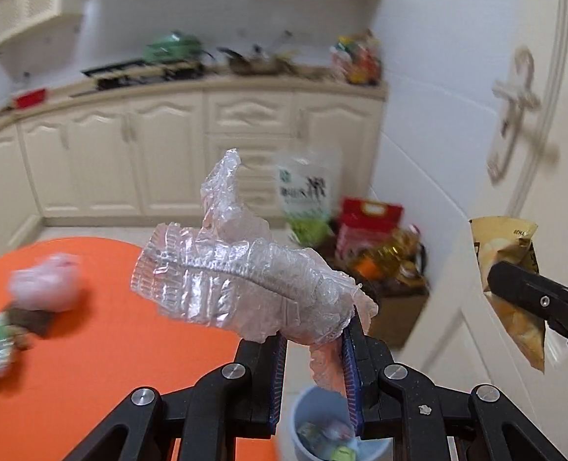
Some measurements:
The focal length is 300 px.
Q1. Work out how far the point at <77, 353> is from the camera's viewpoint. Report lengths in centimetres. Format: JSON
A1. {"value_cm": 20.3}

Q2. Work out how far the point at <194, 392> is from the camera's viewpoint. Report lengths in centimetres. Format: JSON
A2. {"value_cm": 6.5}

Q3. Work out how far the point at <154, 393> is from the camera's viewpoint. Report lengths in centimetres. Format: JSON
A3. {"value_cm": 6.3}

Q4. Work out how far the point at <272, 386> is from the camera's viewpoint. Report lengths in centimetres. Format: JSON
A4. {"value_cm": 7.2}

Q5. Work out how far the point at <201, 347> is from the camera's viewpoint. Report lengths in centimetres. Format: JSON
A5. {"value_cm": 22.2}

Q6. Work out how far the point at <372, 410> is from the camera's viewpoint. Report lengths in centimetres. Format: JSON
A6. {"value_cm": 6.2}

